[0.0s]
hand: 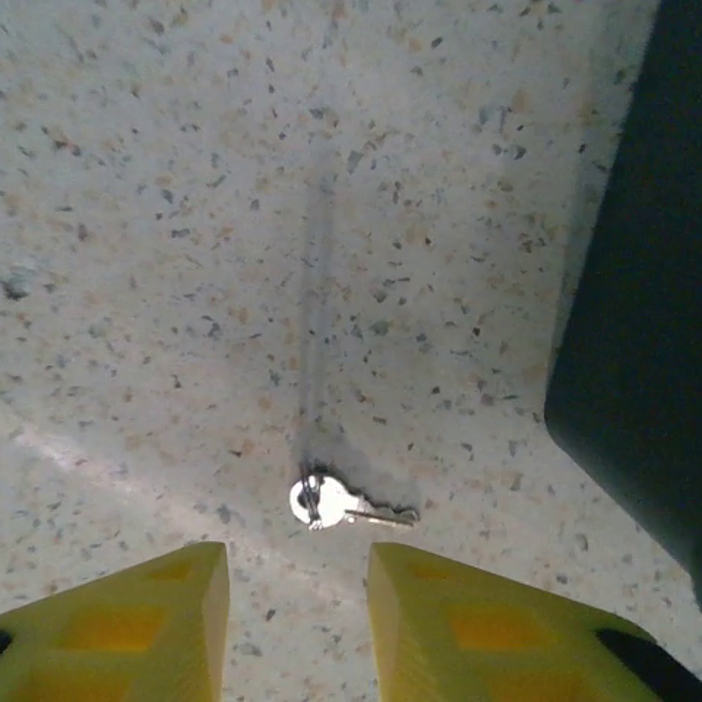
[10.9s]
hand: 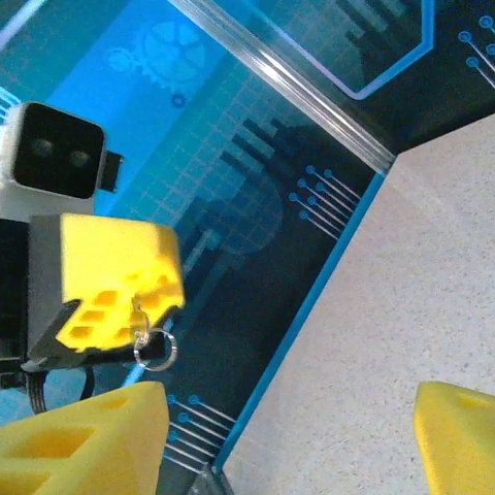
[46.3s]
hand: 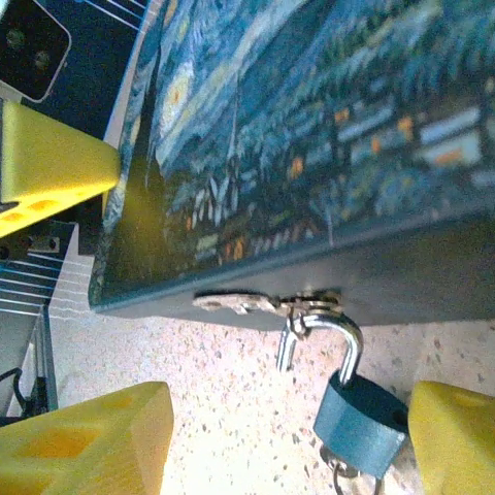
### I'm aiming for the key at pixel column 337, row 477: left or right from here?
right

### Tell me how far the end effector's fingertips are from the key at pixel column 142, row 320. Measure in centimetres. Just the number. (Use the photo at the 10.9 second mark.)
9.3

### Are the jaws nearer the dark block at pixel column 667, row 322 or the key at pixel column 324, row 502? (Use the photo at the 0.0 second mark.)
key

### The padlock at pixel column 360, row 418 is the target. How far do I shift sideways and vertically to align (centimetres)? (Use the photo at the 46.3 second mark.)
1.8 right; 1.1 down

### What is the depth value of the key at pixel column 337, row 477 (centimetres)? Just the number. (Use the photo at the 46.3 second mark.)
13.1

